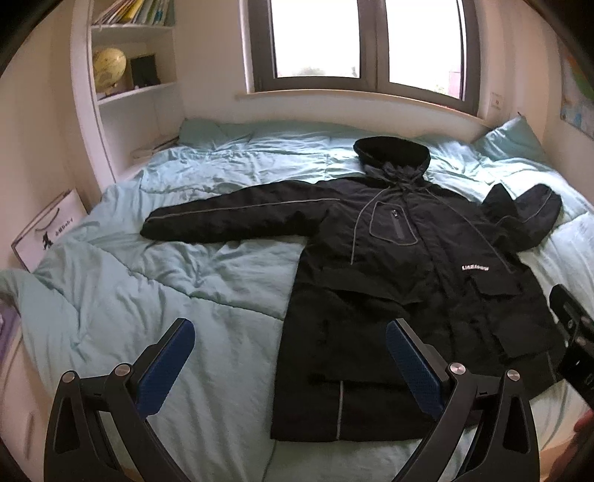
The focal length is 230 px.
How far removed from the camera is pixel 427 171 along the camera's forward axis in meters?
0.667

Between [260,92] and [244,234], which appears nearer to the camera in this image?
[244,234]

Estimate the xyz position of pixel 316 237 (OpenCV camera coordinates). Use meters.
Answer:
(0.038, -0.024, 0.384)

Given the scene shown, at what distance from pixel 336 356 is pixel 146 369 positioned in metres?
0.229

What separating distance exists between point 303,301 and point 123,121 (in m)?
1.115

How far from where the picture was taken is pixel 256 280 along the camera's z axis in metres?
0.354

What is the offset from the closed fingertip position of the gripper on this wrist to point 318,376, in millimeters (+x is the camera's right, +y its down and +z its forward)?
(28, 105, 101)

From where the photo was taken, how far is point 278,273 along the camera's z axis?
1.195 feet

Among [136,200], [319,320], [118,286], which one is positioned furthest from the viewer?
[136,200]

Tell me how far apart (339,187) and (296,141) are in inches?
15.74

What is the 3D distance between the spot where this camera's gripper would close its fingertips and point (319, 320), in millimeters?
170

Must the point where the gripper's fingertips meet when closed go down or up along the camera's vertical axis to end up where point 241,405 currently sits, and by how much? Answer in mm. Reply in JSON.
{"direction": "down", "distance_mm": 135}

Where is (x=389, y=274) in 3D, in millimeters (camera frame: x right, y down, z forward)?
(153, 36, 345)

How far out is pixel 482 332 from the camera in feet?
0.783

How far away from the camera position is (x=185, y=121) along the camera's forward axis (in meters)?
0.934

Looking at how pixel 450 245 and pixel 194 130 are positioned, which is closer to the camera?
pixel 450 245

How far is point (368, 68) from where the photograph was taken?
2.541ft

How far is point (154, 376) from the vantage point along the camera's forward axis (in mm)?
64

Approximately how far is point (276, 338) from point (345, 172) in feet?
1.711

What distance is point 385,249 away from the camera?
14.86 inches

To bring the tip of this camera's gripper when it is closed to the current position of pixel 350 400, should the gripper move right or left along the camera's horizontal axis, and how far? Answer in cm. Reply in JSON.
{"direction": "right", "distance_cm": 6.1}

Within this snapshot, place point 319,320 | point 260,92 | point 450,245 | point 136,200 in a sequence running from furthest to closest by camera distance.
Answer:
1. point 260,92
2. point 136,200
3. point 450,245
4. point 319,320

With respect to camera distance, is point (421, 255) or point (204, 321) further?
point (421, 255)

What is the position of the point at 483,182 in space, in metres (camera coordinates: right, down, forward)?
(0.714, -0.262, 0.613)

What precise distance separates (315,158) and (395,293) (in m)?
0.543

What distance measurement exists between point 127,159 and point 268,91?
2.411 feet

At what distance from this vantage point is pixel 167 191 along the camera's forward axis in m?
0.613
